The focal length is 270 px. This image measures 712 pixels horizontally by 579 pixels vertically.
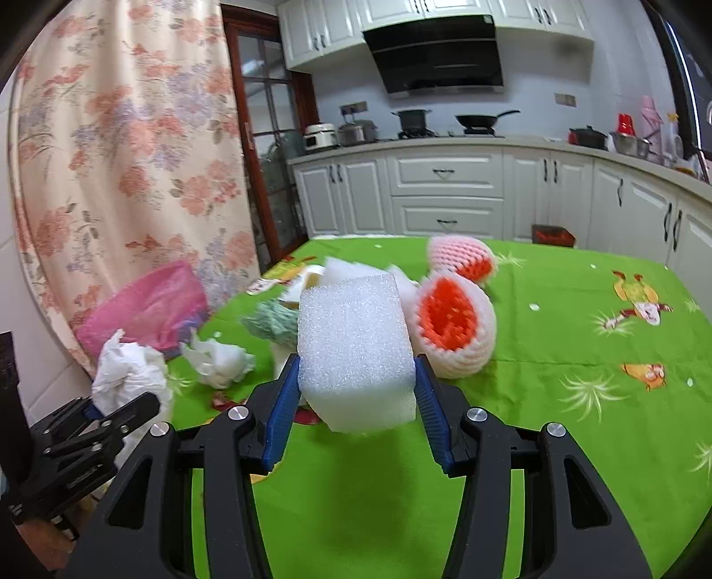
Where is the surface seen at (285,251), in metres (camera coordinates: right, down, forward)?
(-0.592, -0.351, 2.206)

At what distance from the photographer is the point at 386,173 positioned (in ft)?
5.396

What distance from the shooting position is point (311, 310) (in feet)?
0.446

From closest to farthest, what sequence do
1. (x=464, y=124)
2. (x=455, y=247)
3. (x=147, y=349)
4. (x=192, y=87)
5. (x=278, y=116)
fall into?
(x=147, y=349) → (x=455, y=247) → (x=192, y=87) → (x=464, y=124) → (x=278, y=116)

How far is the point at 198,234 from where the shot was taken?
62.5 centimetres

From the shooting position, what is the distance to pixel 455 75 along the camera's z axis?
4.560 ft

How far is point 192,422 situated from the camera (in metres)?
0.221

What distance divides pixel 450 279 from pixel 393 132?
2182mm

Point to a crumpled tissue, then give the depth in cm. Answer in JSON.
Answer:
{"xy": [218, 361], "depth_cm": 23.4}

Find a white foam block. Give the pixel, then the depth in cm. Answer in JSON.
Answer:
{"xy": [356, 348], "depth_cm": 11.9}

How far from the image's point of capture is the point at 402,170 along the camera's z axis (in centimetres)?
158.9

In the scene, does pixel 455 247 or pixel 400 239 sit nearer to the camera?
pixel 455 247

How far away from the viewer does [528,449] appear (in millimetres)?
60

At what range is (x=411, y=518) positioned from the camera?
0.130 metres

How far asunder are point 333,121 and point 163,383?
2.530 m

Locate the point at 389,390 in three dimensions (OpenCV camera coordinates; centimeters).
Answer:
(1.3, 4.0, 11.0)

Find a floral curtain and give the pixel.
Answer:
(120, 178)

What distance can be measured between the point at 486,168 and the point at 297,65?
1.690m

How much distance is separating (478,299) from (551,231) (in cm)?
157.5

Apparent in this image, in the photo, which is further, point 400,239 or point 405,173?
point 405,173
